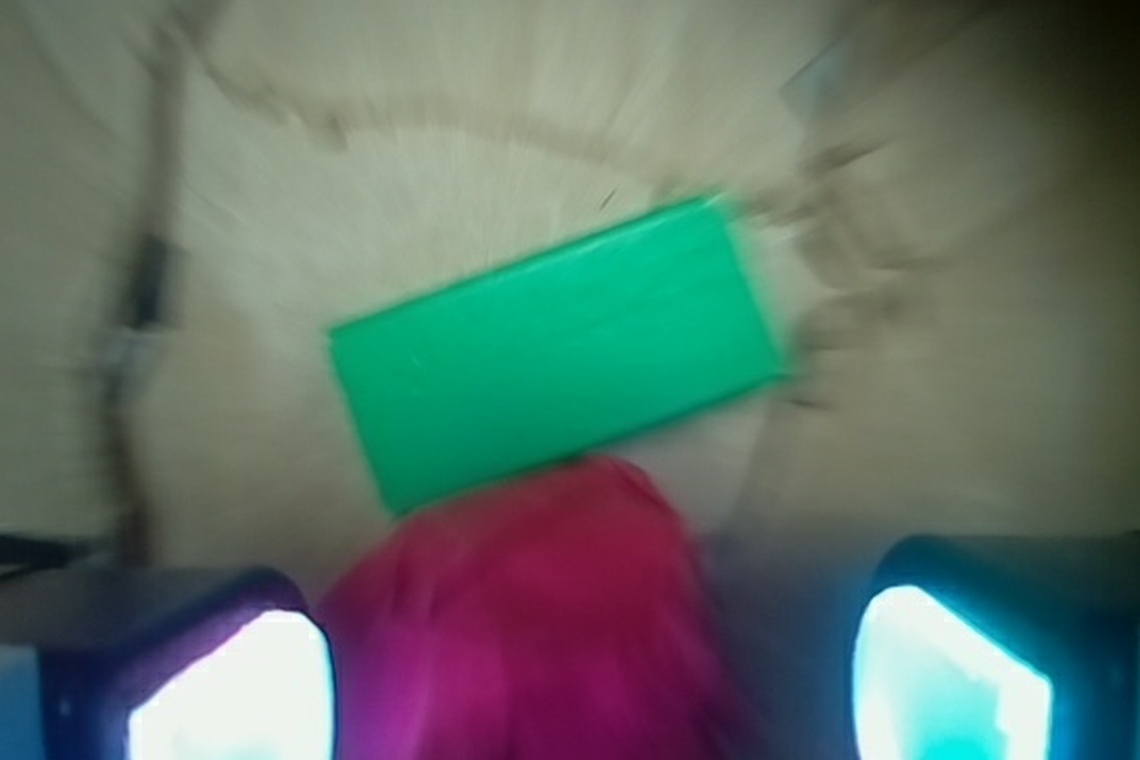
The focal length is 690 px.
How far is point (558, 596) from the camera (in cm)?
9.6
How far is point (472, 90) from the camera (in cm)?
10.7
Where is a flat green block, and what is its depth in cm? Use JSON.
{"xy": [552, 370], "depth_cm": 9.9}
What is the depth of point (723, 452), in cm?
10.8
